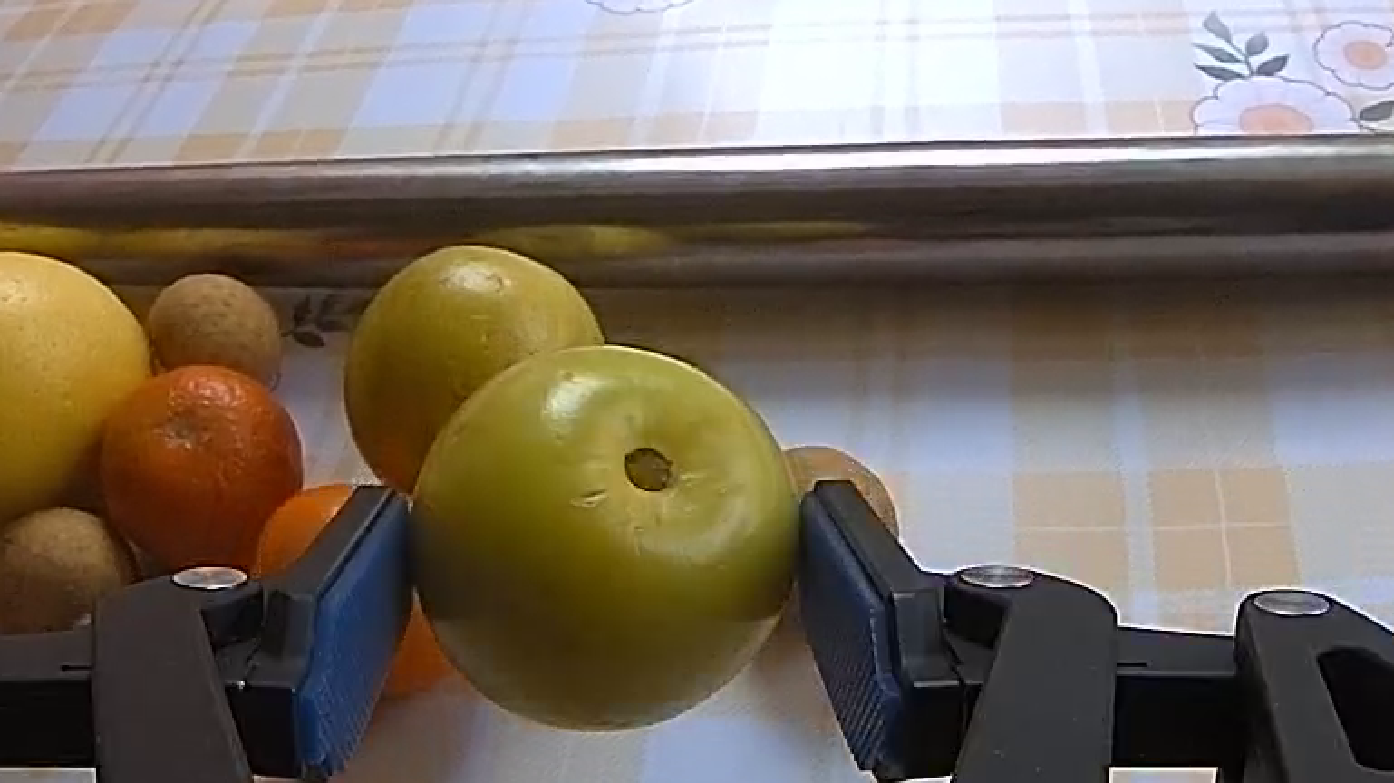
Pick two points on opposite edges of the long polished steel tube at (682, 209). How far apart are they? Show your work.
Physical size ≈ 2.5 cm
Opposite edges: (681, 150), (684, 283)
Size in pixels = √((684 - 681)² + (283 - 150)²) = 133 px
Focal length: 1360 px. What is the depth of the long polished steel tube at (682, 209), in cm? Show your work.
Distance = focal length · physical size / size in pixels = 1360 · 2.5 / 133 = 25.6 cm
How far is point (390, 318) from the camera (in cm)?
22.5
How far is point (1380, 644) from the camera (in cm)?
7.9
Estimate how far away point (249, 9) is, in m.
0.401
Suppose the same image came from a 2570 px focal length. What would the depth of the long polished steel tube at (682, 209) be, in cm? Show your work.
Distance = focal length · physical size / size in pixels = 2570 · 2.5 / 133 = 48.3 cm
